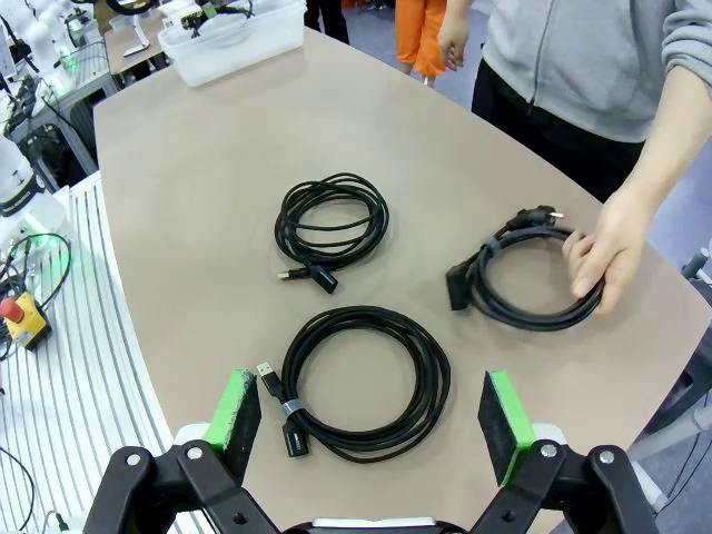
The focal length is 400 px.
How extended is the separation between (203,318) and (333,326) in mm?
153

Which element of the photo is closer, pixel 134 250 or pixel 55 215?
pixel 134 250

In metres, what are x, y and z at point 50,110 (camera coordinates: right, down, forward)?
(-1.387, -0.744, 1.335)

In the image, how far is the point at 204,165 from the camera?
1.965 feet

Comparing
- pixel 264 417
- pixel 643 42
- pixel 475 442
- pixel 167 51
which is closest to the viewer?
pixel 475 442

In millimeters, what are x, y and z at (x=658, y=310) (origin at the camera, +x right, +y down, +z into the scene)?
(354, 42, 384)

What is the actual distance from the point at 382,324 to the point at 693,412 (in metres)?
0.866

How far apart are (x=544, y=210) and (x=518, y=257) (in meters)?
0.064

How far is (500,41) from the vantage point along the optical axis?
0.611 meters

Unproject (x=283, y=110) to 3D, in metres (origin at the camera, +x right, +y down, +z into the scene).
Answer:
(-0.133, -0.292, 0.668)

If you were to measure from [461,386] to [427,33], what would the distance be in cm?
180.6

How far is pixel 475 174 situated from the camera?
531 mm

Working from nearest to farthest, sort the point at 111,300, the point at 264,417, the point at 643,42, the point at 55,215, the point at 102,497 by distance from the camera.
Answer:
the point at 102,497, the point at 264,417, the point at 643,42, the point at 111,300, the point at 55,215

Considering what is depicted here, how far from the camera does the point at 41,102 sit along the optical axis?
4.345ft

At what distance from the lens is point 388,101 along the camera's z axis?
25.75 inches

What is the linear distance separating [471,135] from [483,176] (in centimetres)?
9.9

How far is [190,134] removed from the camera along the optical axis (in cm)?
66.1

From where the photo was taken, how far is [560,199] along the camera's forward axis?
0.491m

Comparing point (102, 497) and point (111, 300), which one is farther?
point (111, 300)

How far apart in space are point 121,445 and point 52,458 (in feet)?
0.499

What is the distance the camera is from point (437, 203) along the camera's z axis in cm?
50.4

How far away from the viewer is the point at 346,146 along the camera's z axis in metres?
0.587

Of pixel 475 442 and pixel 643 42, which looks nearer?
pixel 475 442
